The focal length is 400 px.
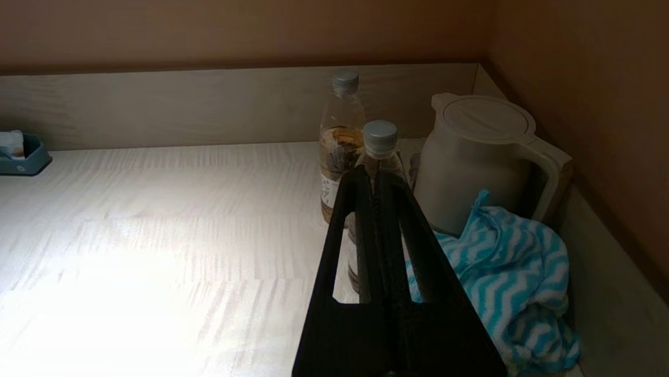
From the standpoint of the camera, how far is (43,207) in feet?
2.128

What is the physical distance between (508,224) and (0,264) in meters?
0.675

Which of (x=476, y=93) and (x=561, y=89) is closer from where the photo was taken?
(x=561, y=89)

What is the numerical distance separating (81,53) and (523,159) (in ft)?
2.336

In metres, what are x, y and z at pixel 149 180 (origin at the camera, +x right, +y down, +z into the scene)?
(-0.323, -0.013, 0.695)

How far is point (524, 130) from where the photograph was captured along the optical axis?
434 mm

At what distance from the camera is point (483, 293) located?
363 millimetres

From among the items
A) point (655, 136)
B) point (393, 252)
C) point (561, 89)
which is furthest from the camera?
point (561, 89)

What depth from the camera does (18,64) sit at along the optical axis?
693 millimetres

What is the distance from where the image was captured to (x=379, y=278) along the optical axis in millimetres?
91

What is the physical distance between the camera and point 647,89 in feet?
1.115

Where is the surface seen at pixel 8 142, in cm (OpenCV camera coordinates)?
(-57.0, -8.0, 69.9)

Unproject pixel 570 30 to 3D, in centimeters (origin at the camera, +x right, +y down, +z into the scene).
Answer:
(26.7, -17.8, 44.1)

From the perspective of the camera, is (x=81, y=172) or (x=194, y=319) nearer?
(x=194, y=319)

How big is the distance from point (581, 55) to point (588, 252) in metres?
0.211

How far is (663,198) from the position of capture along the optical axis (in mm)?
328

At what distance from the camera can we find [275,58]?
688mm

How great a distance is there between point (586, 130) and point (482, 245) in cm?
17.4

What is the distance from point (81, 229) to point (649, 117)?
726mm

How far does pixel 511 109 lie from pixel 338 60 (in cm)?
32.7

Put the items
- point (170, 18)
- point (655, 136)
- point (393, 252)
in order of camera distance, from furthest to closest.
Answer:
point (170, 18), point (655, 136), point (393, 252)

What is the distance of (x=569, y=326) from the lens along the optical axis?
0.432m

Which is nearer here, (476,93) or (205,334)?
(205,334)
